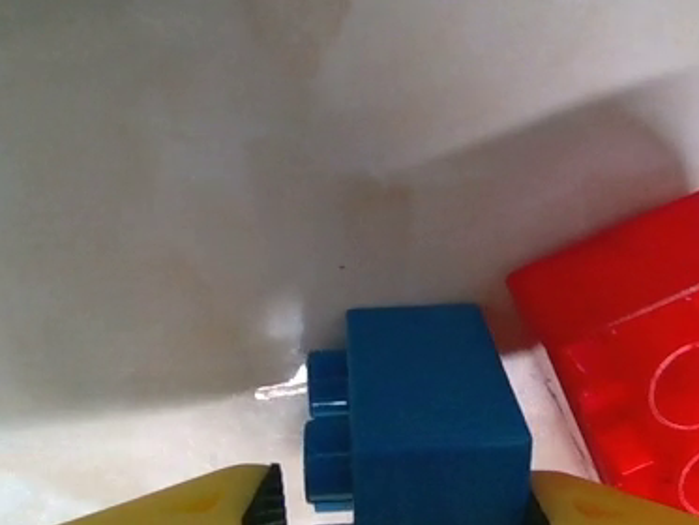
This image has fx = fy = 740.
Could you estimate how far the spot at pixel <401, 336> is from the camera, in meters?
Estimated at 0.098 meters.
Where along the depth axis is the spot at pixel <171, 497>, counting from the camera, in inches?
About 3.2 inches from the camera.
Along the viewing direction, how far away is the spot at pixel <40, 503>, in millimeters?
The spot at pixel <40, 503> sits about 115 millimeters away.
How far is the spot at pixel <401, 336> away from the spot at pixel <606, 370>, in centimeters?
approx 2.7 centimeters
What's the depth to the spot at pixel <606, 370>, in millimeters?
Looks like 84 millimeters.
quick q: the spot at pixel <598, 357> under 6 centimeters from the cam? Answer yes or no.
No.
